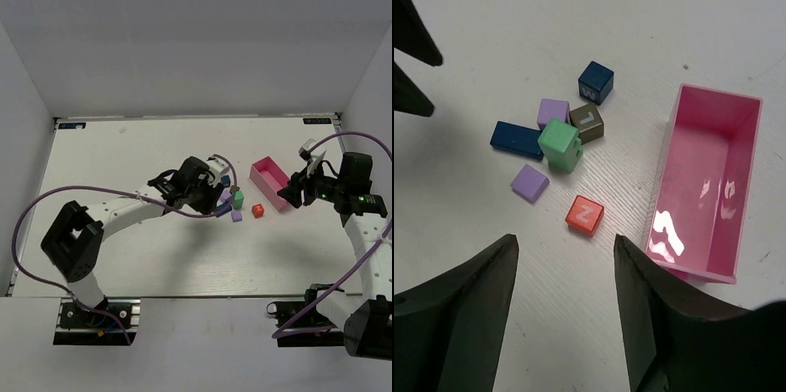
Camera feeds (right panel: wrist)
Prompt: To grasp the red cube seen at 585,215, what opening width is needed? In cm, please. A rough figure will do.
Response: 3

